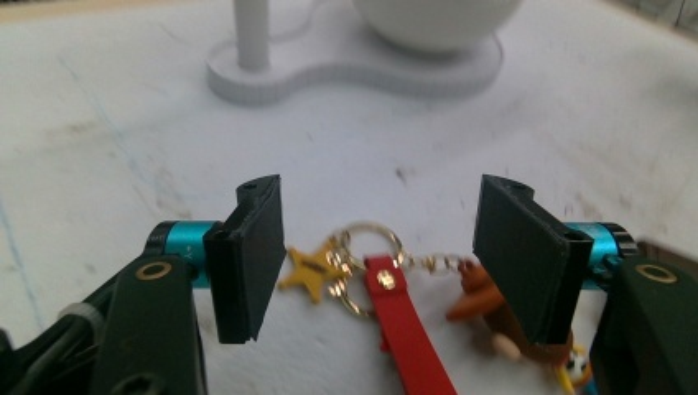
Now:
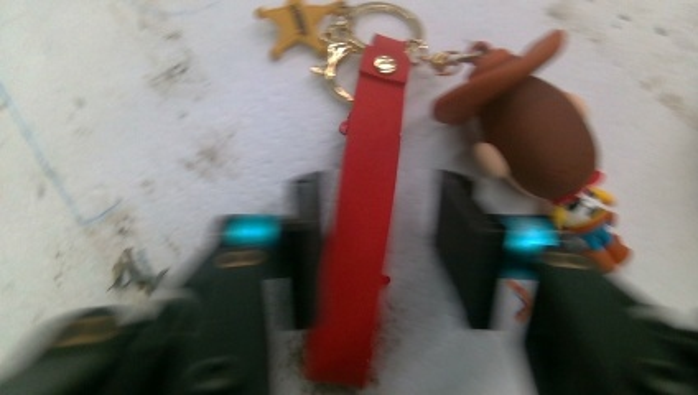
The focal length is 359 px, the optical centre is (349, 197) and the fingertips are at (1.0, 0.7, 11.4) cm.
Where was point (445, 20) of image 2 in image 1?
[400, 217]
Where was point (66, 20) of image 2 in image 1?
[93, 193]
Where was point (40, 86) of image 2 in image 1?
[54, 251]
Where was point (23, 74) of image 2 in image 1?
[42, 239]
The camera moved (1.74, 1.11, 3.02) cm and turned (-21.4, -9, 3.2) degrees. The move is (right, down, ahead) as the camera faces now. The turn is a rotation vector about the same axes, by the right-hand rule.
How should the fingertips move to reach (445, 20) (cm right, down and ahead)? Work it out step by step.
In image 1: (400, 217)
Lens distortion: small
Without the rotation = (400, 217) rotated by (21.4, 9, -3.2) degrees = (462, 72)
Shift in y = 72 − 20 = 52 px
Pixels from centre = 72 − 197 = -125 px
Depth = (focal length × move down − pixels from centre × move ahead) / shift = (359 × 1.11 − (-125) × 3.02) / 52 = (398.49 − (-377.5)) / 52 = 775.99 / 52 = 14.9 cm
Right of the camera = (x − centre x) × depth / focal length = (445 − 349) × 14.9 / 359 = 4.0 cm
Down from the camera = (y − centre y) × depth / focal length = (20 − 197) × 14.9 / 359 = -7.3 cm
From the fingertips = (right, down, depth) − fingertips = (4.0, -7.3, 14.9) − (1.0, 0.7, 11.4) = (3.0, -8.0, 3.5) cm
Is that point where the fingertips would close? no
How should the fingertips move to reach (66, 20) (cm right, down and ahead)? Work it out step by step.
In image 1: (93, 193)
Lens distortion: small
Without the rotation = (93, 193) rotated by (21.4, 9, -3.2) degrees = (153, 72)
Shift in x = 153 − 66 = 87 px
Pixels from centre = 153 − 349 = -196 px
Depth = (focal length × move right − pixels from centre × move ahead) / shift = (359 × 1.74 − (-196) × 3.02) / 87 = (624.66 − (-591.92)) / 87 = 1216.58 / 87 = 14.0 cm
Right of the camera ≈ -11.2 cm
Down from the camera ≈ -7.0 cm
From the fingertips = (right, down, depth) − fingertips = (-11.2, -7.0, 14.0) − (1.0, 0.7, 11.4) = (-12.2, -7.7, 2.6) cm
Is that point where the fingertips would close? no
